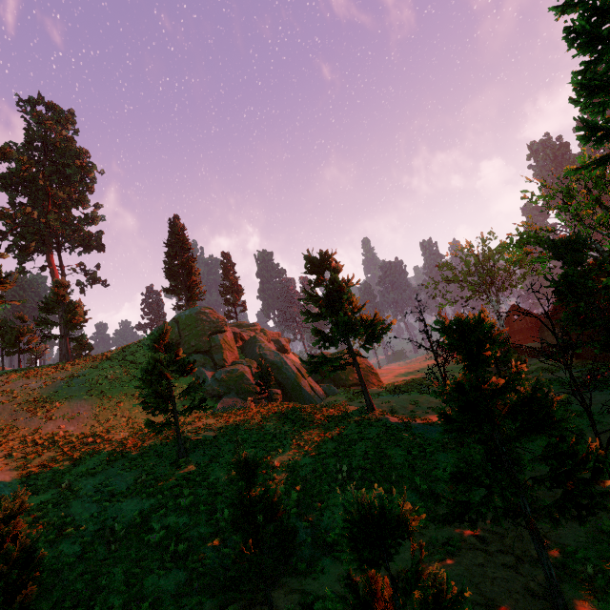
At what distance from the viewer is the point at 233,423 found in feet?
60.6

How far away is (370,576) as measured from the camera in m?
3.30

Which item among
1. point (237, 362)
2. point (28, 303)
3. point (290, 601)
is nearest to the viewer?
point (290, 601)

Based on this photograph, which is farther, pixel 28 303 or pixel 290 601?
pixel 28 303

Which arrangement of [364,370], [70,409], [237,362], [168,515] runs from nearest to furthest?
[168,515], [70,409], [237,362], [364,370]

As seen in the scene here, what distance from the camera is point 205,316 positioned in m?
30.4

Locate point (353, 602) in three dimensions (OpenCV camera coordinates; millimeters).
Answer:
(486, 3010, 3082)

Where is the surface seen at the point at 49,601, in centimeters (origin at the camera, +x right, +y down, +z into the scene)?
(-637, 738, 759)

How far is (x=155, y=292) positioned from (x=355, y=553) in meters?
84.7

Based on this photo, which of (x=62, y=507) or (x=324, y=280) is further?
(x=324, y=280)

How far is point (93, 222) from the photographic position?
48.1m

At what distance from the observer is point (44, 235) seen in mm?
40875

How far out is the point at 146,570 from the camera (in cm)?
848

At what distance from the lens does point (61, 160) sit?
44031 millimetres

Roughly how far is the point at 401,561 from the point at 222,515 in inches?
219

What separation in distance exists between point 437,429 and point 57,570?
16998mm

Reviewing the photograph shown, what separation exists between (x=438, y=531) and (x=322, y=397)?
20402mm

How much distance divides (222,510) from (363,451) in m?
6.93

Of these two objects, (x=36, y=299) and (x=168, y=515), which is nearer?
(x=168, y=515)

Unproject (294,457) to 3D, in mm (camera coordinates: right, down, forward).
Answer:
(-461, 7001, 14047)

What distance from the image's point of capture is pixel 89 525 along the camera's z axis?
10047 millimetres

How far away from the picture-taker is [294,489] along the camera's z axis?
11.8 meters

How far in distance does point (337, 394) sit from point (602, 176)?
24.8 m
